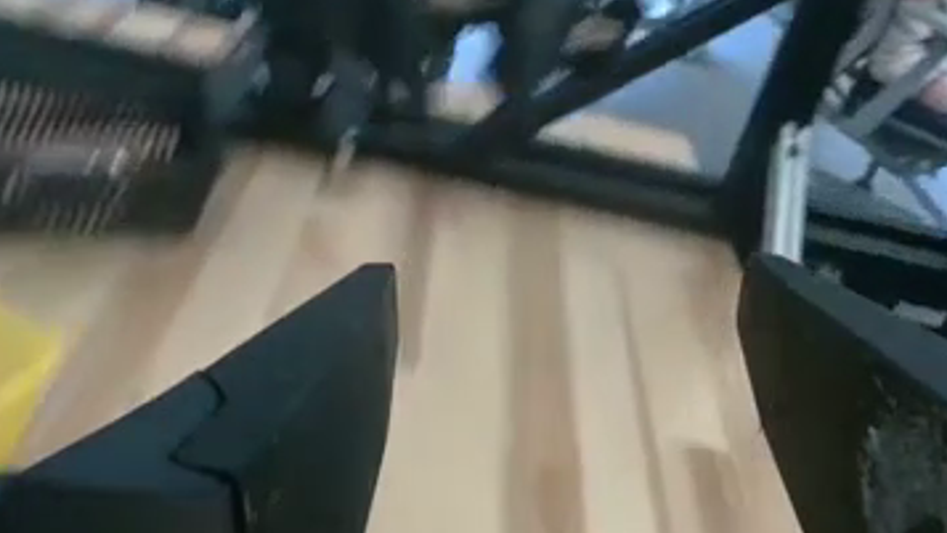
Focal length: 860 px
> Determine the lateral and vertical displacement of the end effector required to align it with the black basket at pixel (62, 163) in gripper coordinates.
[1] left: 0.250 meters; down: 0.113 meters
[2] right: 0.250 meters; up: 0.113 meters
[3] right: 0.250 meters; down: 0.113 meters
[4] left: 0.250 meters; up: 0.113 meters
[1] left: 0.250 meters; down: 0.113 meters
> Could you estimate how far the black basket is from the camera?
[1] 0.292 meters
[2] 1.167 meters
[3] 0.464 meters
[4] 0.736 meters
[3] 0.464 meters
